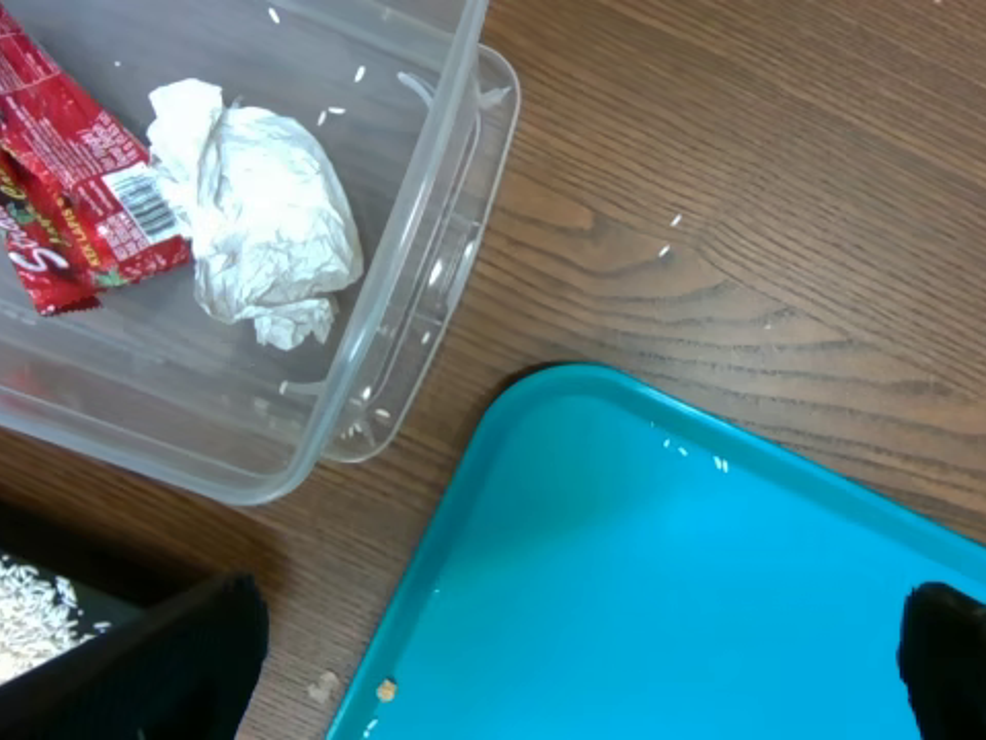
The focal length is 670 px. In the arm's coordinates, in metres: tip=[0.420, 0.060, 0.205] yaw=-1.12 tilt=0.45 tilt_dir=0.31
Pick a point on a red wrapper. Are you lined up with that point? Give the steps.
Red wrapper: at (56, 157)
Where the gripper would land: (553, 440)
Offset right in the picture ≈ -0.181 m
Offset up in the picture ≈ 0.108 m
Picture right, in the arm's axes = (cos(yaw), sin(yaw)) = (cos(-1.12), sin(-1.12)) = (0.436, -0.900)
Picture up, in the arm's axes = (-sin(yaw), cos(yaw)) = (0.900, 0.436)
Move = offset right · picture right + offset up · picture up = -0.181 · (0.436, -0.900) + 0.108 · (0.900, 0.436) = (0.018, 0.210) m
Target = tip + move = (0.420, 0.060) + (0.018, 0.210) = (0.438, 0.270) m
Distance to move = √(0.018² + 0.210²) = 0.211 m
Lined up (within 0.02 m)? 0.211 ≥ 0.02, so no
